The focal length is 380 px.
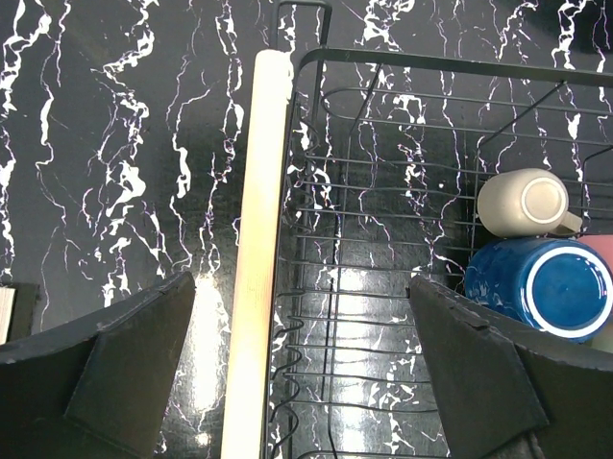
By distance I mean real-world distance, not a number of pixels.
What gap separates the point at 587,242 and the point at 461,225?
0.423 feet

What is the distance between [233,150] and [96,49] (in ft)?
0.593

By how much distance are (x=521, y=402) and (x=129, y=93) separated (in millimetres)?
429

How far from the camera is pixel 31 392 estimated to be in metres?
0.061

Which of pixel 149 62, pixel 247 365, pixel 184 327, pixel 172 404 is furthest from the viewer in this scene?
pixel 149 62

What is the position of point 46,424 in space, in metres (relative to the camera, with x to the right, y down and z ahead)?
(-0.046, 0.035, 0.065)

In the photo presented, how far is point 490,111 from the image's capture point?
16.13 inches

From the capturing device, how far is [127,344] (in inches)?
3.66

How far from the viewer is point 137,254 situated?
376mm

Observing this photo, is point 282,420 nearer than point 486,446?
No

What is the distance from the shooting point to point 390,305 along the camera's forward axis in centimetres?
38.5

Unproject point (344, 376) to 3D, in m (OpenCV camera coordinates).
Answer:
(0.038, 0.149, 0.375)

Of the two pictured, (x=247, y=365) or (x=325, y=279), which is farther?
(x=325, y=279)

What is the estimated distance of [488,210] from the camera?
1.144ft

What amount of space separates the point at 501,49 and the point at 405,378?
0.376 metres

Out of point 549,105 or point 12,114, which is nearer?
point 12,114

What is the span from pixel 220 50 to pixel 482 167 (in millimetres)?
309

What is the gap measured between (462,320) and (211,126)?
34.9cm

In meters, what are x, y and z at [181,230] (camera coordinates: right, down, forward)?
(-0.127, 0.002, 0.380)

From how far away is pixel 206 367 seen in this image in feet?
1.214

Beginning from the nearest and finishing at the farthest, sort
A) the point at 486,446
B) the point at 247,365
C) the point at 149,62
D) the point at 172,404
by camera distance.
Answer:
the point at 486,446, the point at 247,365, the point at 172,404, the point at 149,62

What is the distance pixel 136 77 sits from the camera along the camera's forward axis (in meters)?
0.392

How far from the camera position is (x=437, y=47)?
0.413m
